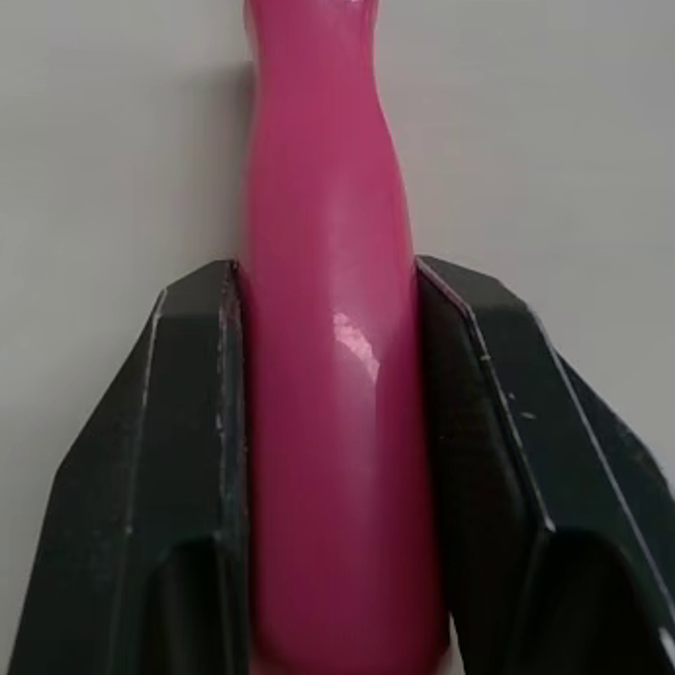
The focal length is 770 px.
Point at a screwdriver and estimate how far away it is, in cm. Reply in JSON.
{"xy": [347, 619], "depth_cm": 6.9}
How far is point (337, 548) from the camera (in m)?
0.071
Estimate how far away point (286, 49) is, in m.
0.101
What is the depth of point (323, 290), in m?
0.082
